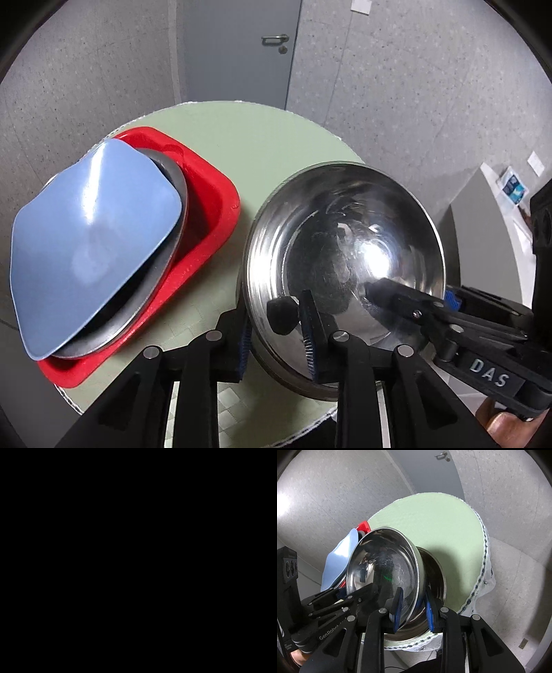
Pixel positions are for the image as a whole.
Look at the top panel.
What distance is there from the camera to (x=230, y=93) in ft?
3.504

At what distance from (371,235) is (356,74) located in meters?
0.939

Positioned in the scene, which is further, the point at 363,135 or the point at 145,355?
the point at 363,135

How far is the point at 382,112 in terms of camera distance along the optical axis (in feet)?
2.556

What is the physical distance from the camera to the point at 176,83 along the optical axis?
1.034 meters

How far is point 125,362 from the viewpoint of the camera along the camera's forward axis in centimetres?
13.3

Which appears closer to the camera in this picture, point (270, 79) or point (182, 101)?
point (270, 79)

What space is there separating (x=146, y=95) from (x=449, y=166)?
1754mm

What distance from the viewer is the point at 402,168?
95.1cm

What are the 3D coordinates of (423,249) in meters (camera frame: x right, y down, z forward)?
(0.129, 0.009, 0.161)

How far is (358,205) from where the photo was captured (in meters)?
0.169

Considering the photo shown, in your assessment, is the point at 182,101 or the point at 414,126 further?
the point at 182,101

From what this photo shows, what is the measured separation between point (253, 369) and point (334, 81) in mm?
1086

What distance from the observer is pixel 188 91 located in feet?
3.771

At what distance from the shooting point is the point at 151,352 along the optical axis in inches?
2.56

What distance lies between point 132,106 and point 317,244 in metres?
1.363

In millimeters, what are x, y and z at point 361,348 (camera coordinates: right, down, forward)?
(32, 42, 72)
